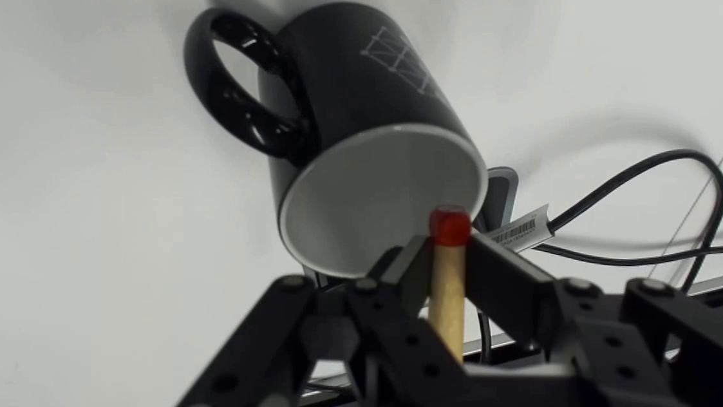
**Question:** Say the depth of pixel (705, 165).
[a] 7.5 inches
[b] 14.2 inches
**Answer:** [b] 14.2 inches

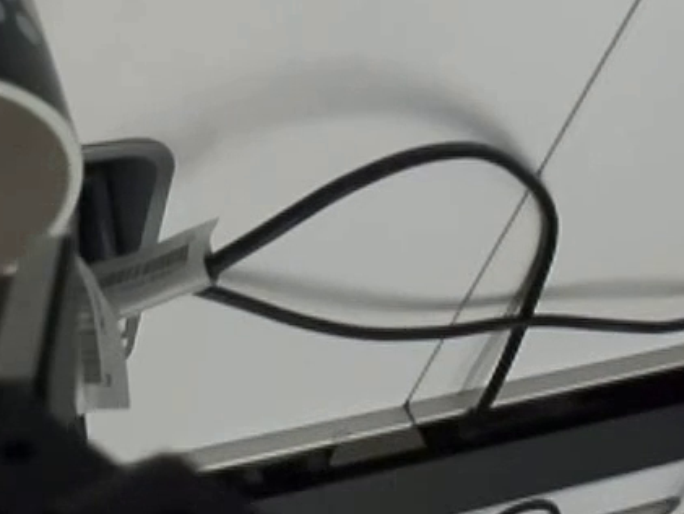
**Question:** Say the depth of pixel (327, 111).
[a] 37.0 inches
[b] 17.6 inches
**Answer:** [b] 17.6 inches

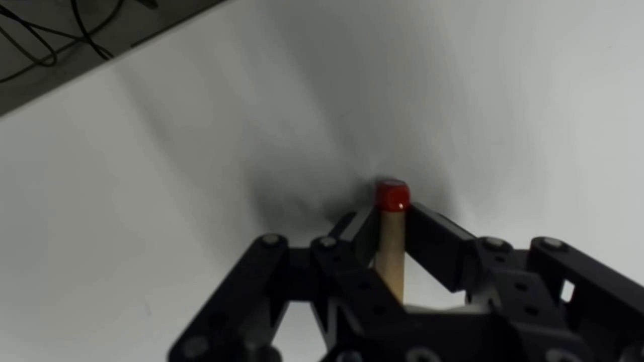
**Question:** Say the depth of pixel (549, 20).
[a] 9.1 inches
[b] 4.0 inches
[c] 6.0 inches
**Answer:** [c] 6.0 inches

